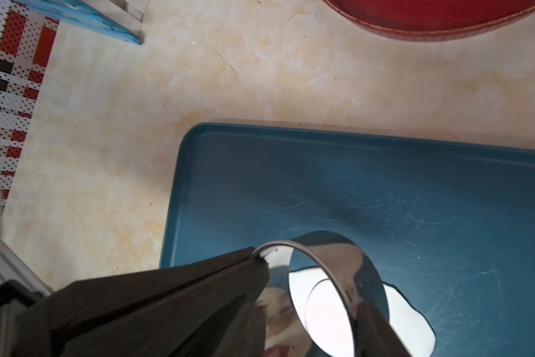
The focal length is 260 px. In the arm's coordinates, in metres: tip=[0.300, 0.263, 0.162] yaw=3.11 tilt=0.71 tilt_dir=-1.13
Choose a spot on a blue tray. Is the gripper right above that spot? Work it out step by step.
Blue tray: at (479, 227)
Where the gripper would land: (368, 264)
Gap right in the image ≈ 0.086 m
Gap up in the image ≈ 0.032 m
Image right, in the arm's axes = (cos(yaw), sin(yaw)) = (cos(3.11), sin(3.11)) = (-1.000, 0.032)
Image up, in the arm's axes = (-sin(yaw), cos(yaw)) = (-0.032, -1.000)
Move = gap right × image right + gap up × image up = 0.086 × (-1.000, 0.032) + 0.032 × (-0.032, -1.000) = (-0.087, -0.029) m
New position = tip + move = (0.300, 0.263) + (-0.087, -0.029) = (0.213, 0.234) m
Distance to move = √((-0.087)² + (-0.029)²) = 0.092 m
Lined up (within 0.02 m)? 0.092 ≥ 0.02, so no
